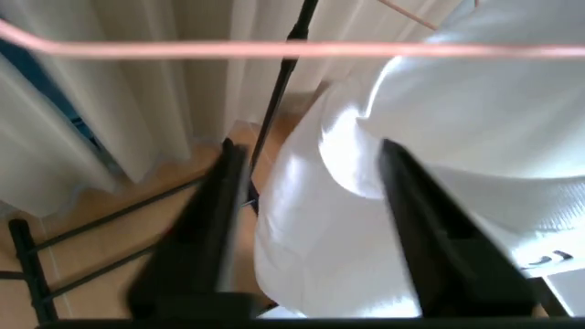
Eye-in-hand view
Would you say the point at (x=190, y=153) is behind the point at (x=30, y=182), depth-wise, from the camera's view?
yes
quick q: the point at (x=18, y=156) farther from cam than the point at (x=54, y=232)?
no
Looking at this photo, what's the depth of the point at (x=84, y=248)? Tell me briefly.
It's 1.024 m away.
The point at (x=118, y=208) from the point at (x=190, y=153), distance? Tell me briefly.
About 0.331 m.
